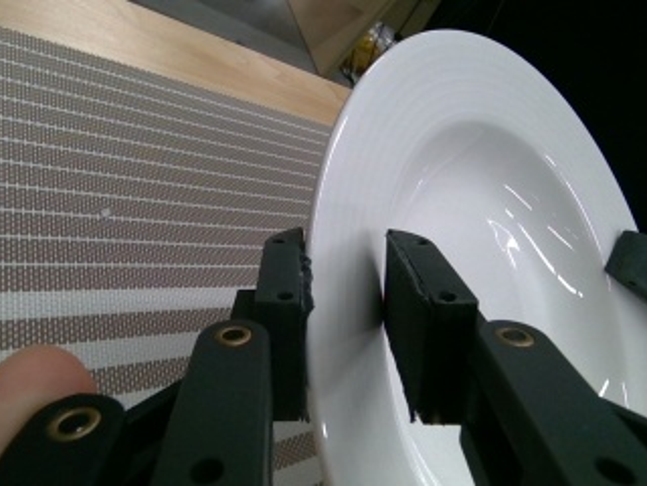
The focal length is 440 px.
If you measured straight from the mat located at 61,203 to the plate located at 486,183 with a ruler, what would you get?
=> 184 mm
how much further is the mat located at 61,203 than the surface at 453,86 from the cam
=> 49 mm
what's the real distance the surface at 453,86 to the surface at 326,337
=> 100 mm
